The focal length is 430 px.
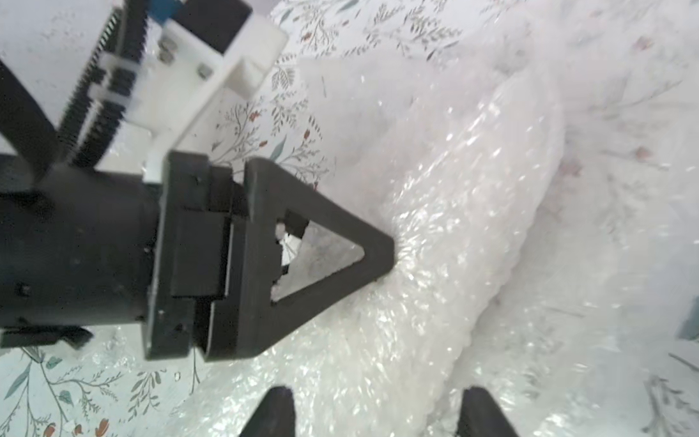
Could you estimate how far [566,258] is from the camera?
0.25 metres

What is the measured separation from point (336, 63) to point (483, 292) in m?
0.31

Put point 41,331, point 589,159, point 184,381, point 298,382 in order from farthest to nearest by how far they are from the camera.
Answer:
point 184,381
point 589,159
point 298,382
point 41,331

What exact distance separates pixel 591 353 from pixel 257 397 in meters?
0.17

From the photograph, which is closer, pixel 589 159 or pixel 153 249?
pixel 153 249

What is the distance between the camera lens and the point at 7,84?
116 mm

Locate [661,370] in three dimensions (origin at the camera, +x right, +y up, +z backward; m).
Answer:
(0.153, -0.069, -0.208)

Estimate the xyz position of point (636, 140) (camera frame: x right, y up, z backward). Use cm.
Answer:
(18.7, 4.8, -26.4)

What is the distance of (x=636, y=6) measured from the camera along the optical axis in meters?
0.31

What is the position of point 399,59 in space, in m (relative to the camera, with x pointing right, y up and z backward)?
(0.049, 0.146, -0.403)

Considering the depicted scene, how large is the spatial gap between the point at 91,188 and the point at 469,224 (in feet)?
0.50

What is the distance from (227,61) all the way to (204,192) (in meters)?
0.06

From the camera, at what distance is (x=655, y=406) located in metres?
0.20

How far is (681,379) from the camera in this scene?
203mm

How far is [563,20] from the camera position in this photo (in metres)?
0.34

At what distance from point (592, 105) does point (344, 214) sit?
0.22 meters

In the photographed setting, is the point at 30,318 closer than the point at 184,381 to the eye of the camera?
Yes

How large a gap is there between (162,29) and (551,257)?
0.24 meters

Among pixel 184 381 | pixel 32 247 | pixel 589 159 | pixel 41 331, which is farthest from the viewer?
pixel 184 381

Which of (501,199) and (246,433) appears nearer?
(246,433)

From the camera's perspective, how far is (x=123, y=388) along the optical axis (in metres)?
0.36

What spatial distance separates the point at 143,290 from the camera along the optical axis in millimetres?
157

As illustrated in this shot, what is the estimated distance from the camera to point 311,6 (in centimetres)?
52.5
